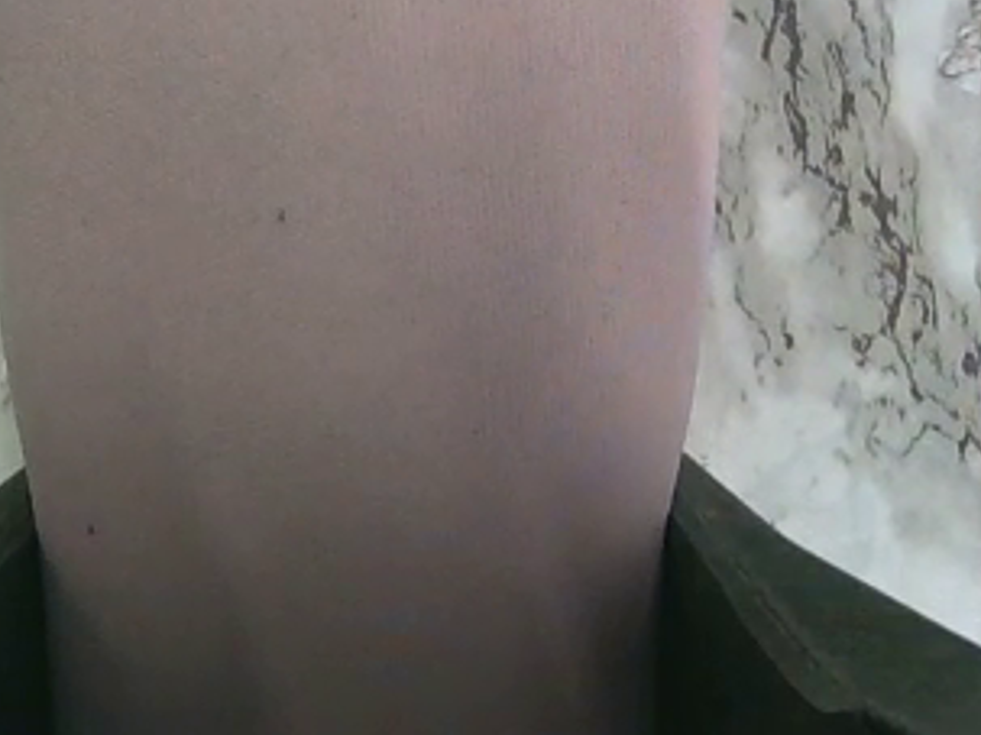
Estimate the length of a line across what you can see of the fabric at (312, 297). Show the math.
True span ≈ 6.0 cm
Endpoints: (1, 297), (700, 297)
Apparent span = 700 - 1 = 699 px
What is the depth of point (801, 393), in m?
0.173
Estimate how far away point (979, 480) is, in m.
0.180
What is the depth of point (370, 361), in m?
0.104
